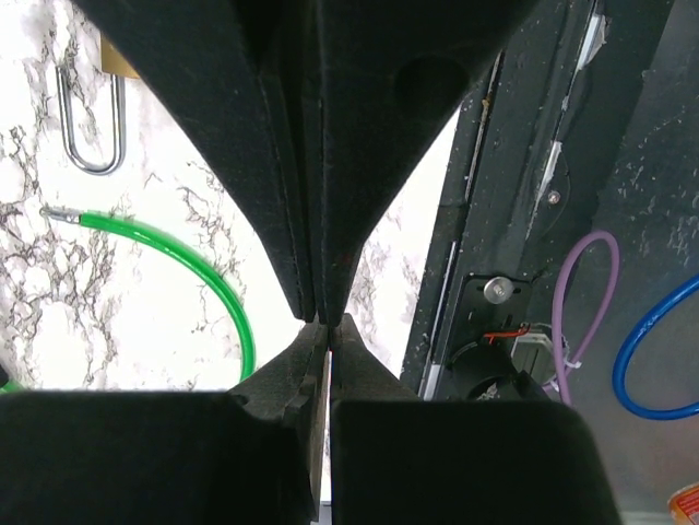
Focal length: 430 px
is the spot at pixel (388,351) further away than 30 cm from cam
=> Yes.
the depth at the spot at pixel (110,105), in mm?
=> 335 mm.
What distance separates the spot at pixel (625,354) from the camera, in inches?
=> 18.4 in.
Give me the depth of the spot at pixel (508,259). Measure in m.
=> 0.417 m.
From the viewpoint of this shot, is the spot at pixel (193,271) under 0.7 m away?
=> Yes.
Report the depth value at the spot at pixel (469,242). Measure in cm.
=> 41.0 cm.
